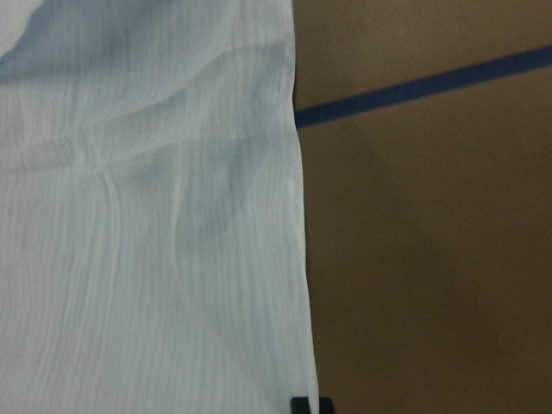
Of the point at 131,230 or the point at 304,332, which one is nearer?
the point at 304,332

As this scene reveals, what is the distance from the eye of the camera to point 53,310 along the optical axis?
0.778 ft

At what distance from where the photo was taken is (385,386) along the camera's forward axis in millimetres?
200

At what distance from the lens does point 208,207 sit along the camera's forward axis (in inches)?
8.59

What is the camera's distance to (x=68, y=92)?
0.240 m

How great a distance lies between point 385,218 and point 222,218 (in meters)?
0.086

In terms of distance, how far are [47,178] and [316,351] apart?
0.612 ft

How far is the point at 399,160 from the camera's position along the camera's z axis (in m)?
0.201

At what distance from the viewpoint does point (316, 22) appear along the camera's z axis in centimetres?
21.1

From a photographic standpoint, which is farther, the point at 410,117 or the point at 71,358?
the point at 71,358

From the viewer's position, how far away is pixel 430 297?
0.197 m

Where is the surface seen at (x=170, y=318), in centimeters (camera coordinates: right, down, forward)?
(-5.9, 6.3, 22.1)

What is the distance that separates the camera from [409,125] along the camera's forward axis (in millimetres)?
201

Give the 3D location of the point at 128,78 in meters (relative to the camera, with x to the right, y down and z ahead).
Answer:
(-0.086, -0.074, 0.231)

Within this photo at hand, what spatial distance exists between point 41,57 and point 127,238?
0.125 m

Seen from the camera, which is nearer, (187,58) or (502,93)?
(502,93)

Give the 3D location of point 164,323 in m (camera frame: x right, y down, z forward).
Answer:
(-0.063, 0.066, 0.222)

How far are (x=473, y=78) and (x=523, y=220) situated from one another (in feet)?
0.237

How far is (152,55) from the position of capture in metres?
0.229

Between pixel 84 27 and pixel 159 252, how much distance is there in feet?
0.463

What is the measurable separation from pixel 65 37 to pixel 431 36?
8.25 inches
